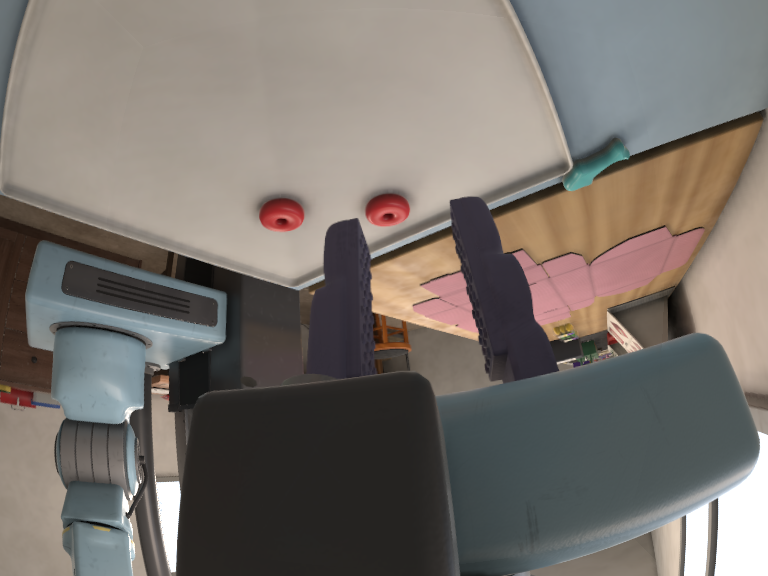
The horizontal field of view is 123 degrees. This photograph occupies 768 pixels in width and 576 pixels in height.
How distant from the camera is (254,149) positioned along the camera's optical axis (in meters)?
0.192

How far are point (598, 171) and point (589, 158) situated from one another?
0.012 metres

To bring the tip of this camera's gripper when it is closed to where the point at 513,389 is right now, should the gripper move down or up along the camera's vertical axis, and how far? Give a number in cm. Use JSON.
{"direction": "down", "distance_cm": 3.5}

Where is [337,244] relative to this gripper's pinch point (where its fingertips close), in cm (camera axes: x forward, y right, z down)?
(-1.3, -0.8, 0.5)

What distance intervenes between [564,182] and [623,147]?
0.191 feet

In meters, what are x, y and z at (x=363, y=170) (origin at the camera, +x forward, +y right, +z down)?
(0.226, -0.014, -0.077)

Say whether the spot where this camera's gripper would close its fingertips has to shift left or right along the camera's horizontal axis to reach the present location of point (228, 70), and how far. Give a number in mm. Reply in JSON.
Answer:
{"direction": "left", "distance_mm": 68}

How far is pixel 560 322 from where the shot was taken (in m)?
0.822

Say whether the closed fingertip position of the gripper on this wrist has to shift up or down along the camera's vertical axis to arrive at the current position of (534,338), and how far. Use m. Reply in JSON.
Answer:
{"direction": "down", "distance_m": 0.029}

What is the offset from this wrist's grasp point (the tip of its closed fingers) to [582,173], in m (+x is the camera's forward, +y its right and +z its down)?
(0.113, 0.155, -0.068)

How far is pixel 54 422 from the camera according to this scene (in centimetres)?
134.3

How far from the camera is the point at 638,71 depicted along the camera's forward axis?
0.489 feet

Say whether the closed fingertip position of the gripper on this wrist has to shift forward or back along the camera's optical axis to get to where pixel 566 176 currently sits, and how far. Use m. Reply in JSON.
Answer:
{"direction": "forward", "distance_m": 0.128}

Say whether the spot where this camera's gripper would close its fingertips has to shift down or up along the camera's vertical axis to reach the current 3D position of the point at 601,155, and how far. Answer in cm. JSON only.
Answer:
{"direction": "up", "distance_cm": 8.1}

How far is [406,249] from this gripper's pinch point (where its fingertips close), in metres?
0.247

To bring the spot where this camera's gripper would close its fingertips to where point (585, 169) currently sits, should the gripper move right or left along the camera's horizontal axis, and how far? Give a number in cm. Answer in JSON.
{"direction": "right", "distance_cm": 15.7}

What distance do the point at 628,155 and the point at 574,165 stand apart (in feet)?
0.149

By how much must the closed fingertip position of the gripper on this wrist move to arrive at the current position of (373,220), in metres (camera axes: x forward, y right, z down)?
(0.147, -0.002, -0.033)

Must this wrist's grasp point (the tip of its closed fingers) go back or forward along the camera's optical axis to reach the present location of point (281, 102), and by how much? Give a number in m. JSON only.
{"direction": "forward", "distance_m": 0.045}

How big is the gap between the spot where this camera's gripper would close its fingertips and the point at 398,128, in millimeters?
107
